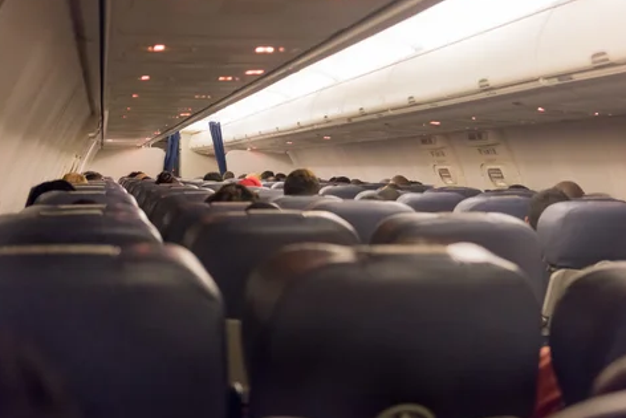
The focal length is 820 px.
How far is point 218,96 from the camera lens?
14.3 meters

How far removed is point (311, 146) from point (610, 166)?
50.3 feet

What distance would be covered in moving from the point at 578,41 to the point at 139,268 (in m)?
7.15

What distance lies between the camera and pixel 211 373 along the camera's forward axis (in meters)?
1.86

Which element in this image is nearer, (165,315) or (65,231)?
(165,315)

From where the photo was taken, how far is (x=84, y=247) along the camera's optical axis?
1946mm

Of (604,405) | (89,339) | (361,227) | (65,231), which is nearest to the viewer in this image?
(604,405)

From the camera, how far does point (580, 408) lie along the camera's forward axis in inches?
38.6

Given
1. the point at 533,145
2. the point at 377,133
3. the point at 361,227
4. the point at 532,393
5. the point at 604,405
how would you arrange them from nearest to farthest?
1. the point at 604,405
2. the point at 532,393
3. the point at 361,227
4. the point at 533,145
5. the point at 377,133

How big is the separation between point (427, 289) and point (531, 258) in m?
1.85

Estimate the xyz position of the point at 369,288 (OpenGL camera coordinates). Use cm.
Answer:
(13, -19, -191)

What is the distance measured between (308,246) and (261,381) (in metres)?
0.42

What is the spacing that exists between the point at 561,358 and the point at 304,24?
5532mm

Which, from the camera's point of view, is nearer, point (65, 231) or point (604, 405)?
point (604, 405)

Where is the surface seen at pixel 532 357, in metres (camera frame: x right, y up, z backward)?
(0.55, -0.38, -2.07)

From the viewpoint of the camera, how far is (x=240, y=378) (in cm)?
320

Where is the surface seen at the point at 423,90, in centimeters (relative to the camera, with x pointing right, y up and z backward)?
(157, 168, -1172)

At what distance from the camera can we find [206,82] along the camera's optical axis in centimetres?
1222

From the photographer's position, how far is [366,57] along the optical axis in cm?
1585

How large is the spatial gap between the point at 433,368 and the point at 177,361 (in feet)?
2.00

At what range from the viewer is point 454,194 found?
7818 millimetres

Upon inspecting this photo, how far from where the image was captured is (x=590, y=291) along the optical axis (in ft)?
6.73
